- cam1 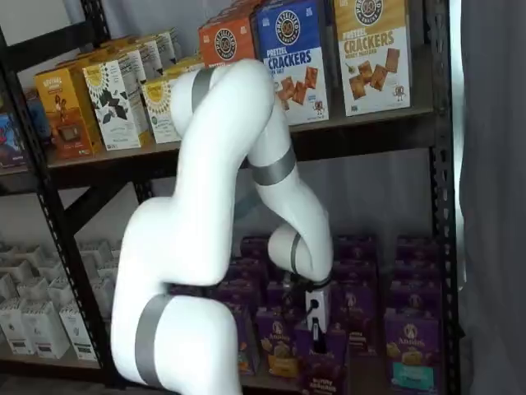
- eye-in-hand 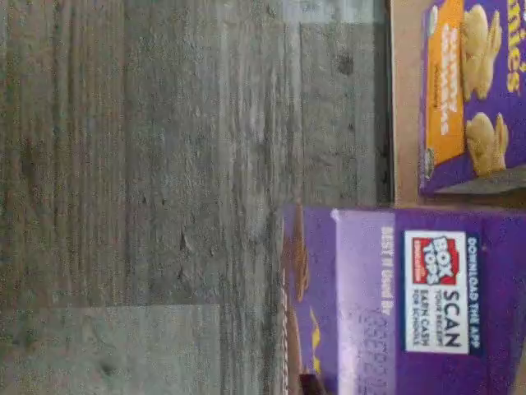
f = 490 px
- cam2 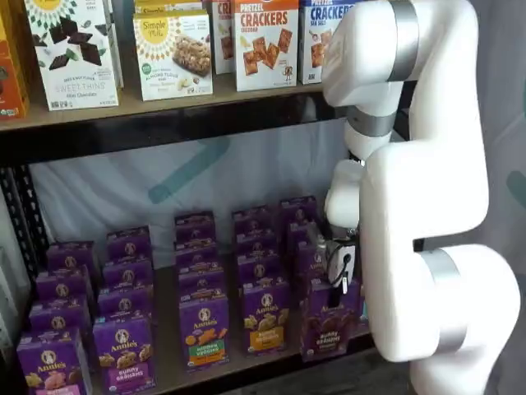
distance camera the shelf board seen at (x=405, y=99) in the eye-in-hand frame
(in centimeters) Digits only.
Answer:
37.8
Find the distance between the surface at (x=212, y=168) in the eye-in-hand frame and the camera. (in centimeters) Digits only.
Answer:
43.6
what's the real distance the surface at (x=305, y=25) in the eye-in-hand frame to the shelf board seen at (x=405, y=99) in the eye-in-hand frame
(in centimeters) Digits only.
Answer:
12.9
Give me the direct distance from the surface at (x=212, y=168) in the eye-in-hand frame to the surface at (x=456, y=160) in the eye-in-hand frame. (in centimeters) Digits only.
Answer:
21.3
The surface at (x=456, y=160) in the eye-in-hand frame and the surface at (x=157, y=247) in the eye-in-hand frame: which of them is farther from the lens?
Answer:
surface at (x=157, y=247) in the eye-in-hand frame
